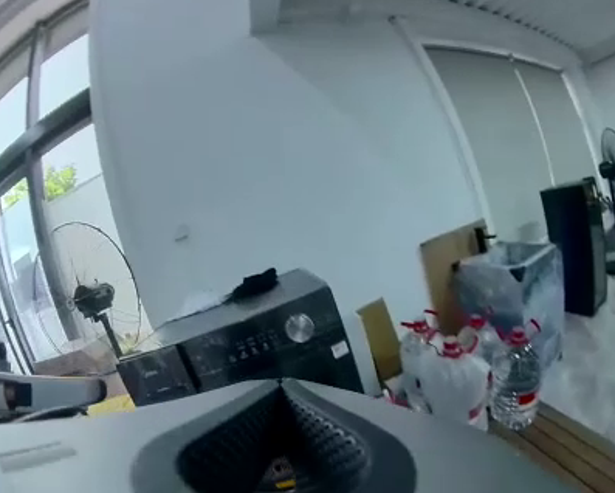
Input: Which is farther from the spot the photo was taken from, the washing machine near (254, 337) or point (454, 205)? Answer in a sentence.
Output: Between the washing machine near (254, 337) and point (454, 205), the object deeper in the scene is point (454, 205).
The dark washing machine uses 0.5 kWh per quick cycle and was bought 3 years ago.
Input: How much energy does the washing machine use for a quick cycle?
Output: It uses 0.5 kWh per quick cycle.
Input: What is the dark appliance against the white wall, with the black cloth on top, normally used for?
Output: Washing clothes
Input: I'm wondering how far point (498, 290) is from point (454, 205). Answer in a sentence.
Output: The distance separating point (454, 205) and point (498, 290) is roughly 0.66 m.
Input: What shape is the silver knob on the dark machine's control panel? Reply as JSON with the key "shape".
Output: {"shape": "round"}
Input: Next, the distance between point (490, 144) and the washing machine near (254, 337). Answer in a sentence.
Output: Measured point to point, point (490, 144) and the washing machine near (254, 337) are 2.46 m apart.
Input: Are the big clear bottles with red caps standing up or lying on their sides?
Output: The bottles are standing upright.
